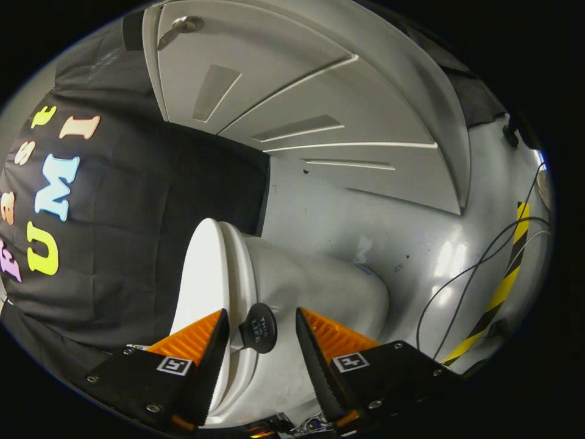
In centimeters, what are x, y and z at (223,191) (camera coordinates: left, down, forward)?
(35.0, -17.0, 97.1)

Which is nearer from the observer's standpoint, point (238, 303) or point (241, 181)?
point (238, 303)

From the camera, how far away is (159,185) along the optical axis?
0.78 m

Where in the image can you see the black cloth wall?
(136,244)

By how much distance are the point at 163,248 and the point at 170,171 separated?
1.416 feet

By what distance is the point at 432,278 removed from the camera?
36.7 centimetres

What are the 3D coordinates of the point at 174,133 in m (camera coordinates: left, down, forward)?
(0.586, -0.526, 0.811)

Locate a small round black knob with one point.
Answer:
(258, 327)

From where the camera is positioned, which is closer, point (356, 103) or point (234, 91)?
point (356, 103)

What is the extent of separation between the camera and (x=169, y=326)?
0.74 metres

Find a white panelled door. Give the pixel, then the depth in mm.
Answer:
[295, 91], 131 mm

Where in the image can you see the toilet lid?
(200, 277)

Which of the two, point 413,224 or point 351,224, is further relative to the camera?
point 351,224

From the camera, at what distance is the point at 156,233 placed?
0.77 m

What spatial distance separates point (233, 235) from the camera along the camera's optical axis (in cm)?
22.2

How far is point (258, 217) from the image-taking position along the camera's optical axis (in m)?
1.08

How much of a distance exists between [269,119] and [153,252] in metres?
0.88

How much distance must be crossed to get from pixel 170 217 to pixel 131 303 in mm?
552

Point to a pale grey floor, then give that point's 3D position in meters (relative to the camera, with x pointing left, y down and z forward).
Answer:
[386,201], at (-0.258, -0.057, 0.502)

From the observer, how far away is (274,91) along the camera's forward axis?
138 millimetres

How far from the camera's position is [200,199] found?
0.90 metres

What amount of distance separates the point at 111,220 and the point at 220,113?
0.85m

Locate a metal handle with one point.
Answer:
(182, 25)
